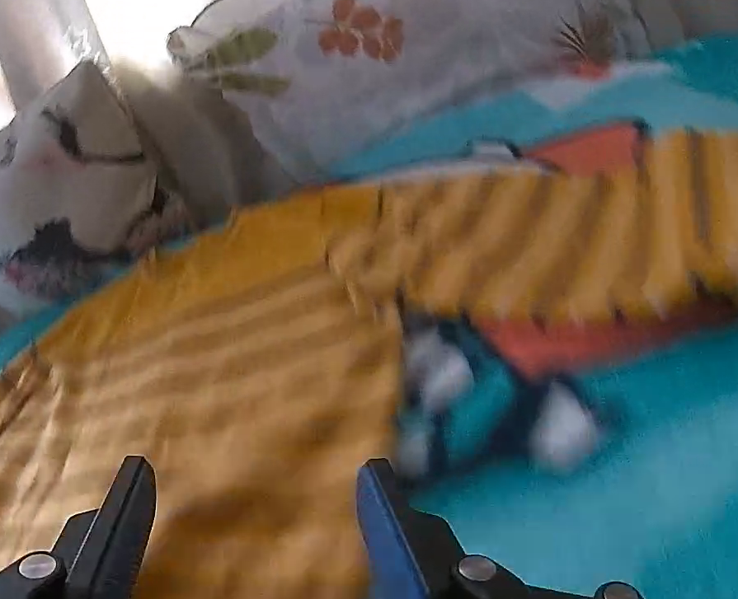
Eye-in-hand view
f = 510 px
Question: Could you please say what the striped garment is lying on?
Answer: A turquoise patterned blanket or sheet.

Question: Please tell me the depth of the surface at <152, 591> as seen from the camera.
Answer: approx. 201 millimetres

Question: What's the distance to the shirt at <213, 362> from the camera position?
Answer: approx. 355 millimetres

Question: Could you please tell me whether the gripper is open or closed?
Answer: It is open.

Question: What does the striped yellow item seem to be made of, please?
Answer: It seems to be made of soft fabric.

